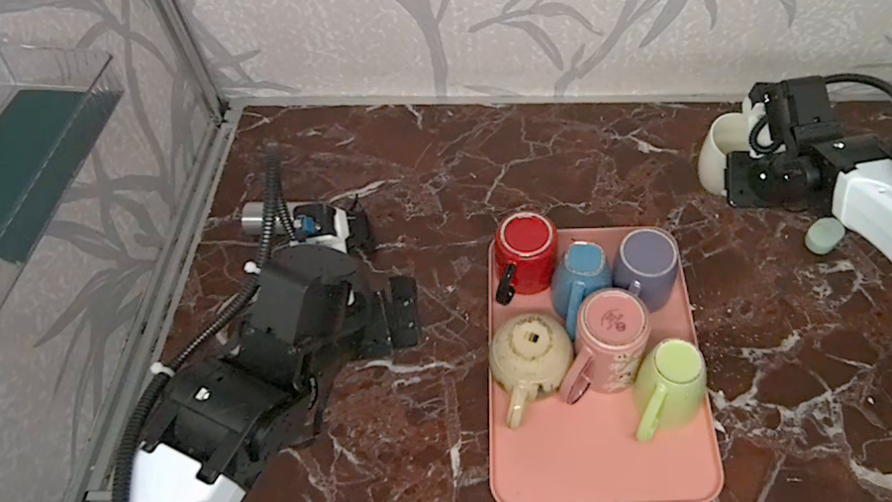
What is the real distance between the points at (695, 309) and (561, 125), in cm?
38.4
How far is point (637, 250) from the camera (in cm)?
95.2
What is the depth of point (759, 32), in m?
1.186
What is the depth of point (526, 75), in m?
1.249
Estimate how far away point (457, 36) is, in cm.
118.4
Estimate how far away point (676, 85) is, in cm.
127.4
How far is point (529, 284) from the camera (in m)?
0.993
